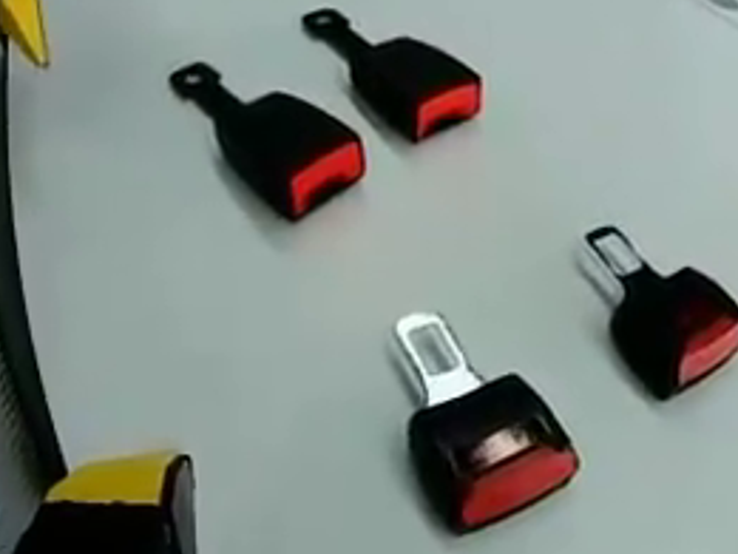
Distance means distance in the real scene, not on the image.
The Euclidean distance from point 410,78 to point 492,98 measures 8 cm.
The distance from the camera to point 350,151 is 31 cm.
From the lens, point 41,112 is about 37 cm away.
